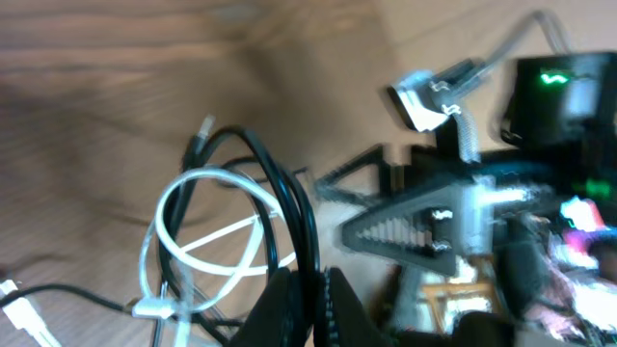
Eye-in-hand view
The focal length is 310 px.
I want to know how far pixel <466, 173> is from the camera. No need to be exact. Answer: I'd say 19 centimetres.
For this image, is the camera closer to pixel <349, 87> or not, when compared with pixel <544, 154>? (yes/no) Answer: no
For this image, determine the depth of pixel <184, 234>. No need to be exact. Answer: 25 centimetres, roughly.
Find the distance between pixel <586, 203> and the camera. No need to be exact. Answer: Roughly 22 centimetres from the viewpoint.
How far into the scene is pixel <529, 66>, counting from the camera? No need to be exact. Answer: Somewhere near 22 centimetres.
How far into the scene is pixel <129, 187>, counting from the camera? No need to be exact. Answer: Looks like 22 centimetres.
